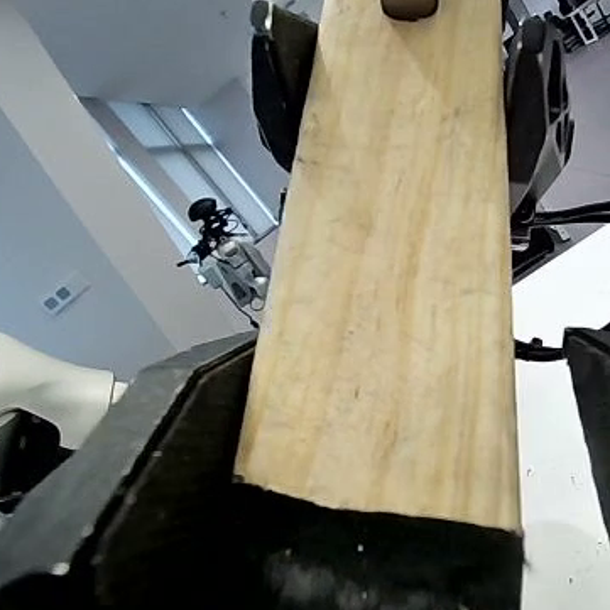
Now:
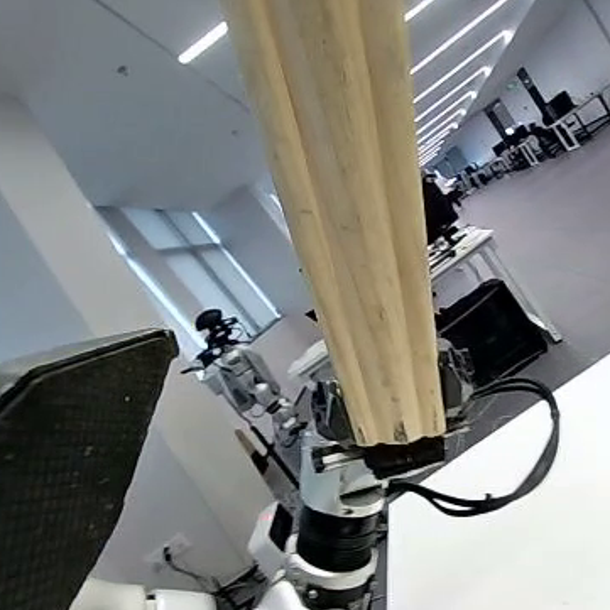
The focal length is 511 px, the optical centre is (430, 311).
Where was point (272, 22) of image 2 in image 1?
out of view
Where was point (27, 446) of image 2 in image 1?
on the gripper
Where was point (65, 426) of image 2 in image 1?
on the gripper
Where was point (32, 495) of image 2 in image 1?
on the gripper
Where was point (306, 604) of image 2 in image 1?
moved
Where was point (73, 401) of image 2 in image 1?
on the gripper
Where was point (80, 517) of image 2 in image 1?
on the gripper
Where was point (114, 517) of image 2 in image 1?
on the gripper
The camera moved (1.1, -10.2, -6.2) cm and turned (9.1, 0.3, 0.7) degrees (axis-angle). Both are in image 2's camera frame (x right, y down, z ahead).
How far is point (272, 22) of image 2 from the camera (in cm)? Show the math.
Match in image 1: out of view, so can't triangulate
Depth by eye: about 11.4 cm
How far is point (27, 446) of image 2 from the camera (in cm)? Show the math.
Match in image 1: it moves with the camera, so can't triangulate
Depth by eye: about 6.3 cm
